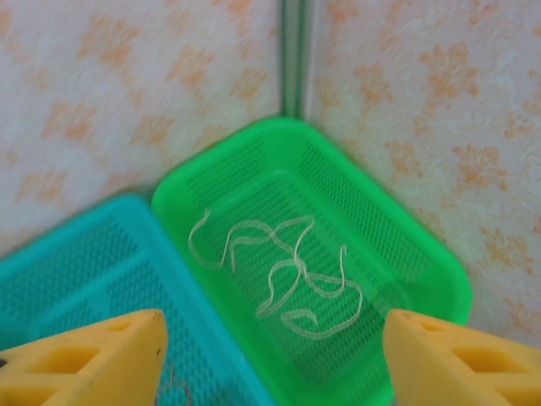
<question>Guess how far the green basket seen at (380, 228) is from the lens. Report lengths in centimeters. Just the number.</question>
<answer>45.0</answer>
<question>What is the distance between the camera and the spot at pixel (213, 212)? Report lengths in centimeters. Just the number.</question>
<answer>53.1</answer>
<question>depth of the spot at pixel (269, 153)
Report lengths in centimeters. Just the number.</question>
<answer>53.5</answer>
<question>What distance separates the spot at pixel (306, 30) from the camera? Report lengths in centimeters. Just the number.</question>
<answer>39.7</answer>
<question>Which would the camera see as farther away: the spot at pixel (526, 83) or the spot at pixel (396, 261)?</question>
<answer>spot at pixel (396, 261)</answer>
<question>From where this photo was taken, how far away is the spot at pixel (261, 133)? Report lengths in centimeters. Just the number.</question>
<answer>50.0</answer>
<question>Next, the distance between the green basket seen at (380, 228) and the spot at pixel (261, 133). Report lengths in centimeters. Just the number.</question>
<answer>22.2</answer>
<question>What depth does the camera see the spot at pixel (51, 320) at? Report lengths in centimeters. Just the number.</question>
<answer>45.5</answer>
